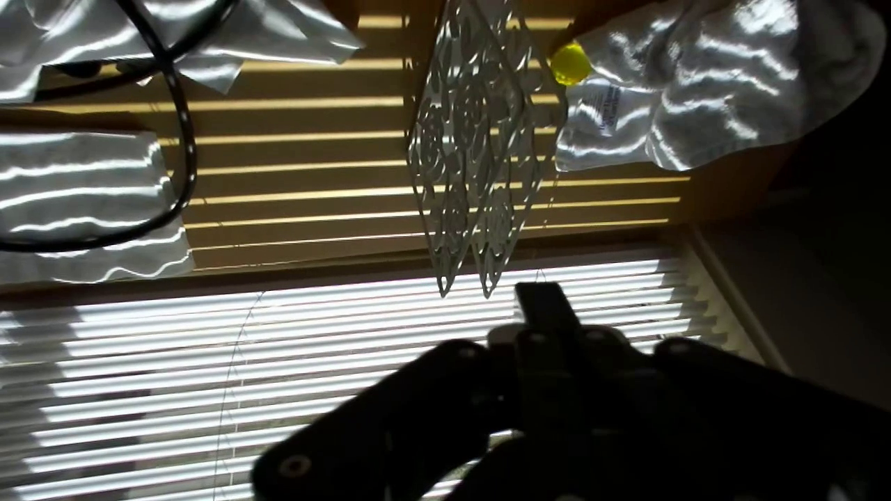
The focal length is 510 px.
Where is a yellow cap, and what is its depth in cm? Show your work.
Location: (571, 65)
Edge pixels: (561, 47), (578, 82)
Apparent size = sqrt((578 - 561)^2 + (82 - 47)^2) = 39 px
True size: about 3.1 cm
Distance = focal length * true size / apparent size = 510 * 3.1 / 39 = 40.5 cm
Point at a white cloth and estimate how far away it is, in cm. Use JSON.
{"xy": [722, 75], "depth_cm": 38.9}
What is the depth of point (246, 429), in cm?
45.5
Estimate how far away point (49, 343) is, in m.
0.47
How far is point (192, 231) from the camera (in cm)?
46.4
